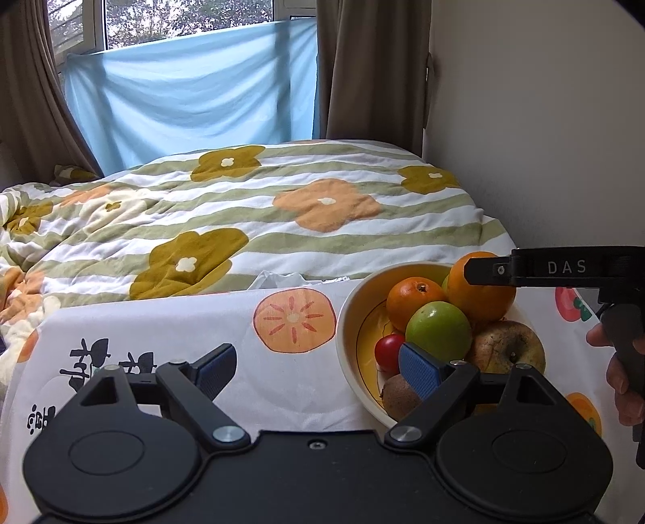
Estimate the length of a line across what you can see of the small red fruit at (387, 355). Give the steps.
Physical size ≈ 3.3 cm
Edges: (384, 372), (392, 333)
Size in the image = √((392 - 384)² + (372 - 333)²) = 40 px
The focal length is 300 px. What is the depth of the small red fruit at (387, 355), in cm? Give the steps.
Depth = focal length · physical size / size in the image = 300 · 3.3 / 40 = 24.8 cm
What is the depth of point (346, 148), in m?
1.09
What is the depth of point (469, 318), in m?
0.22
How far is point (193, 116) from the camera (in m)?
1.23
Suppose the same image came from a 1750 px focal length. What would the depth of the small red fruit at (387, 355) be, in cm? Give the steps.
Depth = focal length · physical size / size in the image = 1750 · 3.3 / 40 = 144.4 cm
